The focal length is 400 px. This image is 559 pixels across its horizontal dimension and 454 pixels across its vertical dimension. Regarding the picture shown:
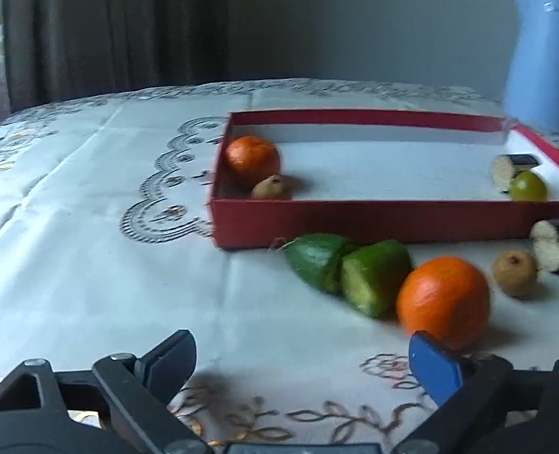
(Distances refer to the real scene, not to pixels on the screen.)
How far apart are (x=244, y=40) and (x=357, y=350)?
1333mm

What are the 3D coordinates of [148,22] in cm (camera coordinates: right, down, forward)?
(-36.0, -55.3, 93.1)

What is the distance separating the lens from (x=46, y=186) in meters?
0.335

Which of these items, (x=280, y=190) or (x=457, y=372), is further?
(x=280, y=190)

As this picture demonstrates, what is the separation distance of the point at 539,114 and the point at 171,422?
648 mm

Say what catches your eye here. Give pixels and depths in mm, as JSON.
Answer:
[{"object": "red tray", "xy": [410, 224], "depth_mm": 235}, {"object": "orange", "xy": [443, 302], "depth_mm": 150}]

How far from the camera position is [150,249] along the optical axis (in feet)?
0.809

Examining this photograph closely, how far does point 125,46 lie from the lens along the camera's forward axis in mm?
895

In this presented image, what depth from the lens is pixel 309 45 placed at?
123.1cm

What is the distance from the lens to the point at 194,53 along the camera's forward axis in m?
1.229

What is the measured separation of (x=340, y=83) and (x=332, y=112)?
12.41 inches

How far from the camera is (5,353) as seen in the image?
0.536 ft

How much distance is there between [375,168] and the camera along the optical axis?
343 mm

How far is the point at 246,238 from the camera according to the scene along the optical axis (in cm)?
23.9

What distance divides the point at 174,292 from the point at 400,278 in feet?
0.391

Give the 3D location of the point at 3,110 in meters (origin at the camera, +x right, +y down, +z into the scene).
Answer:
(-0.572, -0.243, 0.650)

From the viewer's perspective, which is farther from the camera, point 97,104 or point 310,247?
point 97,104

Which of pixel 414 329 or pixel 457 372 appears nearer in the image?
pixel 457 372
